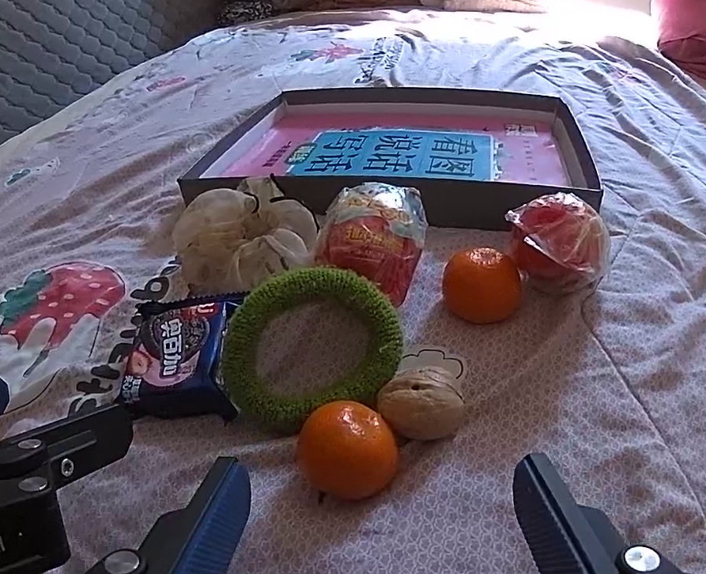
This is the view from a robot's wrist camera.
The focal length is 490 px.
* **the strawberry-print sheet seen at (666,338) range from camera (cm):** 20.8
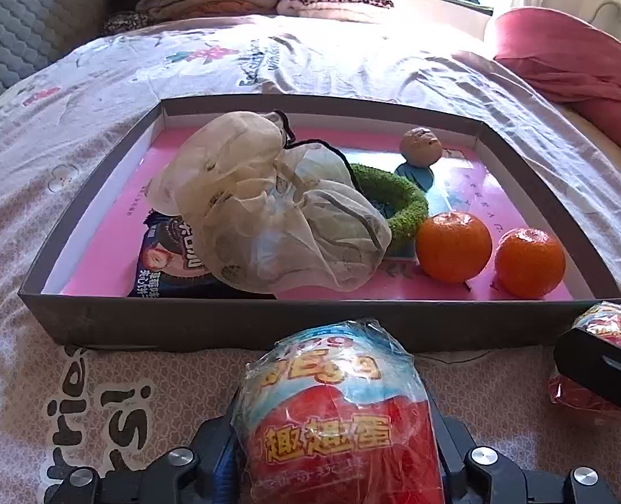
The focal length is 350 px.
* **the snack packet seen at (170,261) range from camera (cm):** 13.5
